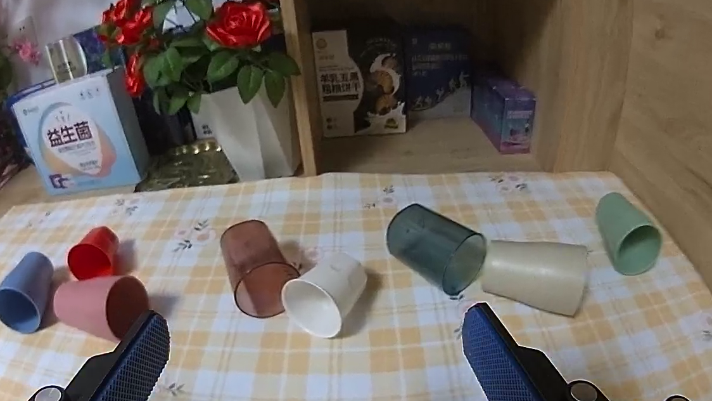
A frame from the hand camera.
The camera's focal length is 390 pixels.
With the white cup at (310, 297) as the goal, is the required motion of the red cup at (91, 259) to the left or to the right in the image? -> right
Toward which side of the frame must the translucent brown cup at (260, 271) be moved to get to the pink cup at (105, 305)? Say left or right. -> left
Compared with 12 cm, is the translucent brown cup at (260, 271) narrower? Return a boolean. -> true
